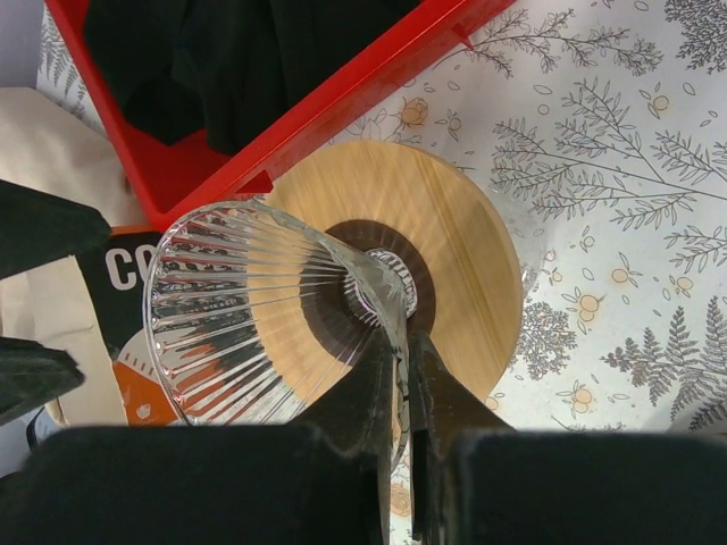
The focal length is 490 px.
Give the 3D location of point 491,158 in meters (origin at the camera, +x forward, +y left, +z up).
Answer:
(0.301, -0.080, 0.071)

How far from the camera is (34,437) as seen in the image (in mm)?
639

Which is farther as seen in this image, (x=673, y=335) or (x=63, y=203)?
(x=673, y=335)

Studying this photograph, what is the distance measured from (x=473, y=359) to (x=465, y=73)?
201 mm

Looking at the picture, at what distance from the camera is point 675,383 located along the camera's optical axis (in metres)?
0.268

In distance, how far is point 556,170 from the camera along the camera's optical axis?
0.928 feet

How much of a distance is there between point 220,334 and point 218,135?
0.614 ft

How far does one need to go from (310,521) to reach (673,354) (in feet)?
0.968

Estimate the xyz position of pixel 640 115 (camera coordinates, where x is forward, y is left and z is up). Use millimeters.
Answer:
(256, -151, 86)

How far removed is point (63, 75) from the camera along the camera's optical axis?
1.625ft

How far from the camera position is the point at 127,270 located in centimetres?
33.0

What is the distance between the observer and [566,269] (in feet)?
0.947

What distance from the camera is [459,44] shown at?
0.983ft

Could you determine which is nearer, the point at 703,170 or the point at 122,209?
the point at 703,170

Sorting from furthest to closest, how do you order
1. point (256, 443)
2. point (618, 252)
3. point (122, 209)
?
point (122, 209) > point (618, 252) > point (256, 443)

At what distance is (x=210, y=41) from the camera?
0.305 m

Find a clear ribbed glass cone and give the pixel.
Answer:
(248,307)

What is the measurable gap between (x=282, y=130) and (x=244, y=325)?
128 mm
